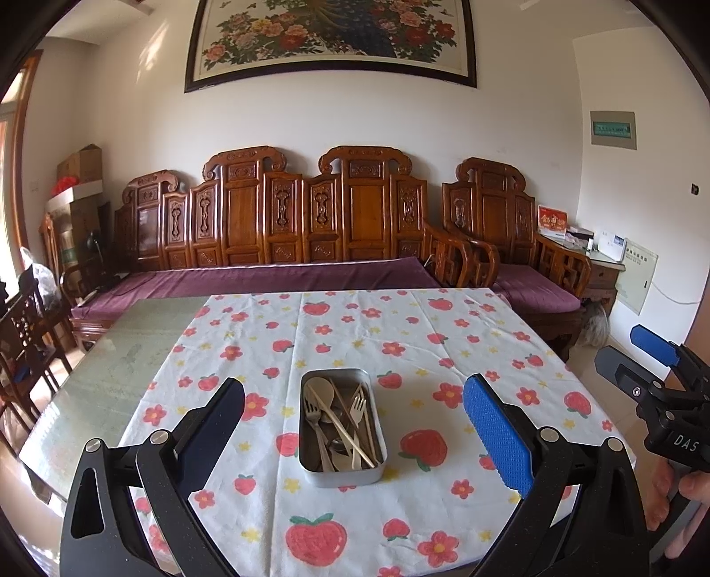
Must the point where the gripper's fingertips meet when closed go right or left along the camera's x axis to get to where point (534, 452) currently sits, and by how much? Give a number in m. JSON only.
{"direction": "right", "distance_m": 0.055}

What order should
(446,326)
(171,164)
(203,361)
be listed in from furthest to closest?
(171,164) > (446,326) > (203,361)

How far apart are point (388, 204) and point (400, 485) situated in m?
1.366

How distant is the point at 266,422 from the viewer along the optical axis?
1.403 ft

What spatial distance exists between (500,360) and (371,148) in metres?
1.265

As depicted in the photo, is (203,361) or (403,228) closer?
(203,361)

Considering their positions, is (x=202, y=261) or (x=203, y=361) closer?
(x=203, y=361)

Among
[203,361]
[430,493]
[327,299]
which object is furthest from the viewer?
[327,299]

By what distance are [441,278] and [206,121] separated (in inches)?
63.74

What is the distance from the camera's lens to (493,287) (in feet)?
3.705

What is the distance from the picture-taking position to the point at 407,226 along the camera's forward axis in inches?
57.85

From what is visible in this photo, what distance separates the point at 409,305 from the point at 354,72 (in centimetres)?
136.2

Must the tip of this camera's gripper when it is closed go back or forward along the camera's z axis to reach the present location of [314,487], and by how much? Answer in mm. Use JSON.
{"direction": "forward", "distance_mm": 194}

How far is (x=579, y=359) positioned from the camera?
1.238m

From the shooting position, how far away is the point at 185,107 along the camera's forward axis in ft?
3.654

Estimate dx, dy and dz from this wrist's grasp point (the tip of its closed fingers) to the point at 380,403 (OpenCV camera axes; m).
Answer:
(0.048, 0.152, 0.350)

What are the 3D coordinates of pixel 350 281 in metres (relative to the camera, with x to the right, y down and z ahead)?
(-0.019, -0.094, 1.231)

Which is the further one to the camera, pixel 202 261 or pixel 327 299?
pixel 202 261

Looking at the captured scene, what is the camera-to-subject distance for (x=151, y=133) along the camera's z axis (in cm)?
114.5

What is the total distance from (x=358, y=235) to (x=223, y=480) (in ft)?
4.372

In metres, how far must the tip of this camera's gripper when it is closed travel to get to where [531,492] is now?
0.098

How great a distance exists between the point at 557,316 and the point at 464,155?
1.064 meters

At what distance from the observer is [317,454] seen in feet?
1.237

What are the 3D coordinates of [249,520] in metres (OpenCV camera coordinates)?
(-0.144, 0.299, 0.263)

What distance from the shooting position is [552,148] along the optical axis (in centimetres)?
133.6

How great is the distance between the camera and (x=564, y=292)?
1.130 meters

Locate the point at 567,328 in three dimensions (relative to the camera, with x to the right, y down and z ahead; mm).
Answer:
(1112, 137, 1104)
